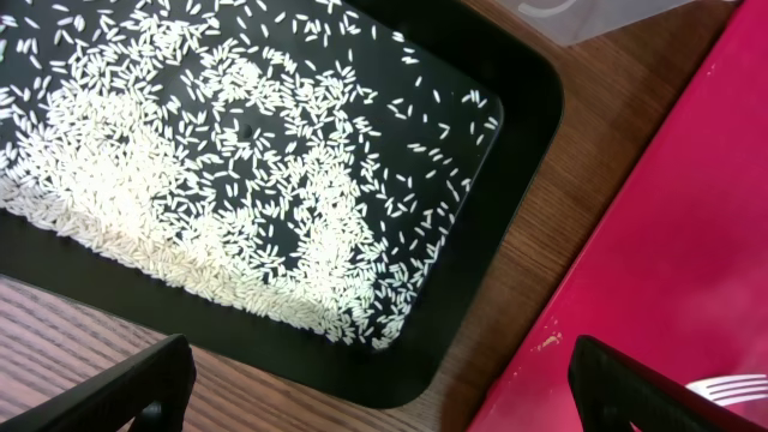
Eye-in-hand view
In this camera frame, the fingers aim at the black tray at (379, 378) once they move down.
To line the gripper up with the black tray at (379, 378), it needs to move 0.2 centimeters left.
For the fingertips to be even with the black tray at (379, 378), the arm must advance 7.7 centimeters.
